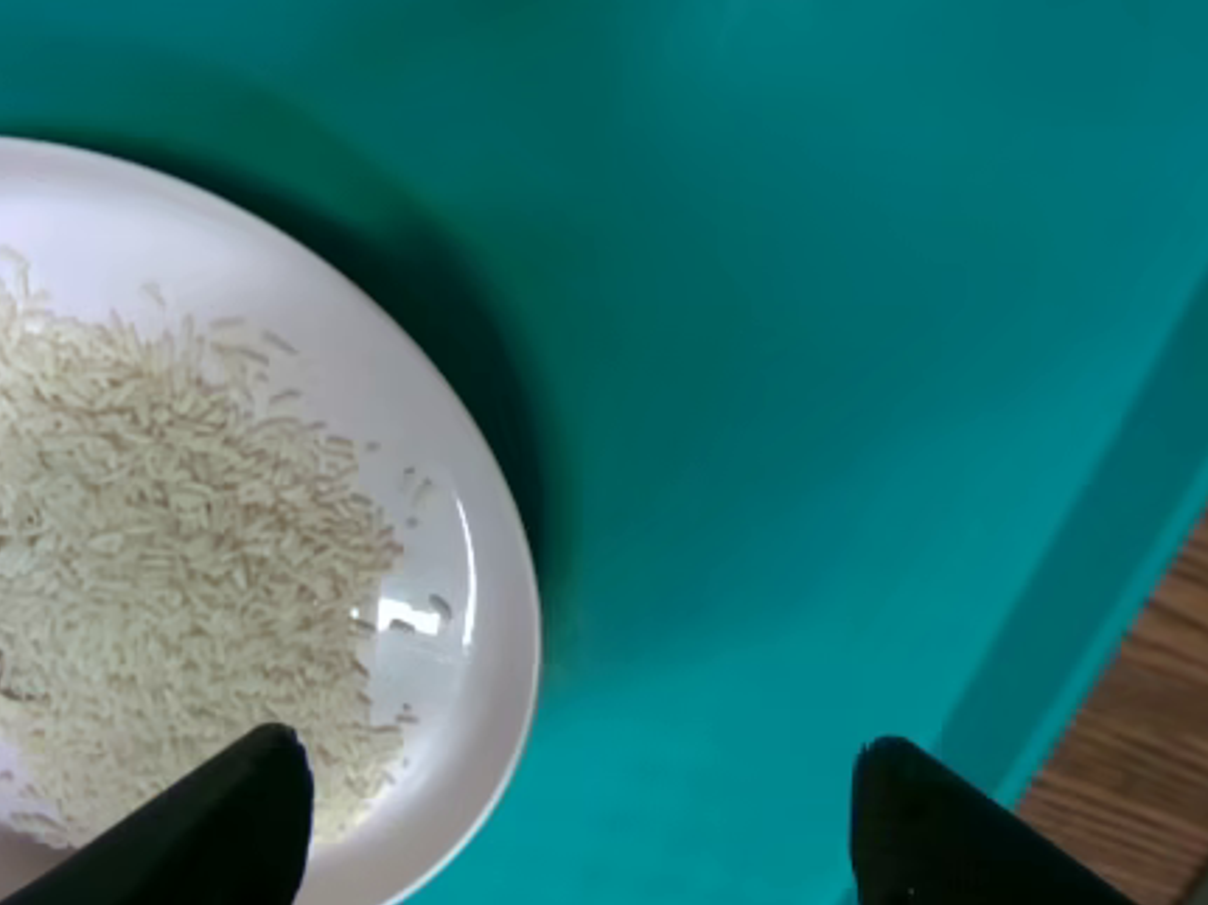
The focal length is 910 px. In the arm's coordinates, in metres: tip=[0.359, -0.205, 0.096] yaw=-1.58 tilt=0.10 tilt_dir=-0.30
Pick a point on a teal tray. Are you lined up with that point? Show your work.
Teal tray: pixel (859, 236)
Going straight down, the gripper lands at: (569, 444)
Gap right in the picture ≈ 0.056 m
Gap up in the picture ≈ 0.043 m
Picture right, in the arm's axes = (cos(yaw), sin(yaw)) = (cos(-1.58), sin(-1.58)) = (-0.009, -1.000)
Picture up, in the arm's axes = (-sin(yaw), cos(yaw)) = (1.000, -0.009)
Move = gap right × picture right + gap up × picture up = 0.056 × (-0.009, -1.000) + 0.043 × (1.000, -0.009) = (0.042, -0.056) m
New position = tip + move = (0.359, -0.205) + (0.042, -0.056) = (0.401, -0.261) m
Distance to move = √(0.042² + (-0.056)²) = 0.070 m
Lined up (within 0.02 m)? 0.070 ≥ 0.02, so no
